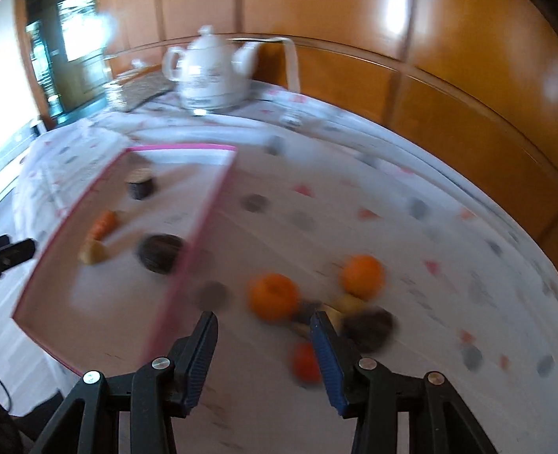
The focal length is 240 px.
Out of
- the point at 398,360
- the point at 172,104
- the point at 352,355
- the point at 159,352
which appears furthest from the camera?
the point at 172,104

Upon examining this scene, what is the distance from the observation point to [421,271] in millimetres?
240

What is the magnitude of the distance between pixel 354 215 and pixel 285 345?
174 millimetres

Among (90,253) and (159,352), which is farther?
(90,253)

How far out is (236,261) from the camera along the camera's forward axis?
22.8 cm

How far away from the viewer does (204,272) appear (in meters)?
0.216

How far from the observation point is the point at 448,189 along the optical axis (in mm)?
318

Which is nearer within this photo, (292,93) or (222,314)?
(222,314)

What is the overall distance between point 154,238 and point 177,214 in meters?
0.062

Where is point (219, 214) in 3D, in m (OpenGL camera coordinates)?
(-0.066, 0.014, -0.263)

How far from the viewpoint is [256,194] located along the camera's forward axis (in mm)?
289

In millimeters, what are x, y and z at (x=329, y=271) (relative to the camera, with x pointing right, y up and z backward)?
(50, -43, -232)

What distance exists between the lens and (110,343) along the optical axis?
0.156m

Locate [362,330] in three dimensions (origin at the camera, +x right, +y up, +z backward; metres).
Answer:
(0.065, -0.077, -0.165)

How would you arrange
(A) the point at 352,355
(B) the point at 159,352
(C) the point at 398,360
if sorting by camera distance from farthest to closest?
(C) the point at 398,360 > (B) the point at 159,352 > (A) the point at 352,355

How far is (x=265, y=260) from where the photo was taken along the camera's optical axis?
232 millimetres

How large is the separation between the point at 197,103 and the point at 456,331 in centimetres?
57.1

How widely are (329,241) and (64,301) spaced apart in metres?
0.299

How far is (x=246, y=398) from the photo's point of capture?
0.483ft

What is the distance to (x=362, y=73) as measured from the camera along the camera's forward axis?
0.367 metres

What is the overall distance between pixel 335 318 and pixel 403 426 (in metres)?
0.122

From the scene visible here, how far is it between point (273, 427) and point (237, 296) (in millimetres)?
116

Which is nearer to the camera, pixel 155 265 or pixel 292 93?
pixel 155 265
